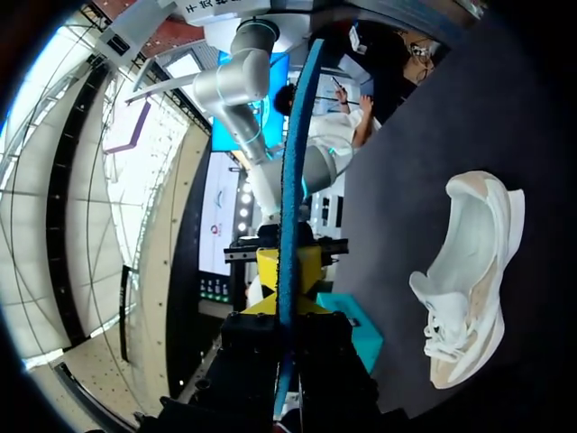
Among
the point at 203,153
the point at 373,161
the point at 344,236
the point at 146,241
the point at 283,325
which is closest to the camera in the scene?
the point at 283,325

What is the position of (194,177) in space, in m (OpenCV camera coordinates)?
(-2.969, -1.401, 5.518)

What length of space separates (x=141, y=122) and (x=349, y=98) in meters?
2.28

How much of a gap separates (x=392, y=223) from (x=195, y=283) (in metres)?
6.38

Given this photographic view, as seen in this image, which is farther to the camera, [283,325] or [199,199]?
[199,199]

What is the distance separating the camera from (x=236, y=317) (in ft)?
0.25

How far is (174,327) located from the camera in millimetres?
4426

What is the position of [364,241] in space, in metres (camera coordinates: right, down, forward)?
(0.291, 0.076, 0.671)

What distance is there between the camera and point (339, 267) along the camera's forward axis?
979 mm

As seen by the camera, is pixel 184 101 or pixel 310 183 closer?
pixel 310 183

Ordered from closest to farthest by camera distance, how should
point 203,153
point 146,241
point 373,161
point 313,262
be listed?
1. point 313,262
2. point 373,161
3. point 146,241
4. point 203,153

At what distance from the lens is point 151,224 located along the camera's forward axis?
430.3 cm

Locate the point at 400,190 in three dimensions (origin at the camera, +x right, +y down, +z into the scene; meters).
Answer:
(0.301, -0.079, 0.436)

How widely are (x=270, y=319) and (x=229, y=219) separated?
606.5 centimetres

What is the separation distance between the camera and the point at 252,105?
1.41 metres

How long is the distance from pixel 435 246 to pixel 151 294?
19.083 ft

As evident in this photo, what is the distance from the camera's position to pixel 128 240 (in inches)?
145.61

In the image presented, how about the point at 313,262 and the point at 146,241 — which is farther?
the point at 146,241

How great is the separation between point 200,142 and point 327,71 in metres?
5.47

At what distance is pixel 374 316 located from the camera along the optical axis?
0.48m

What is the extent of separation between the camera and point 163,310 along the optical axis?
4254mm

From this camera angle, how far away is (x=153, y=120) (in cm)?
339.4

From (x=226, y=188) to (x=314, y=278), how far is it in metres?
6.19
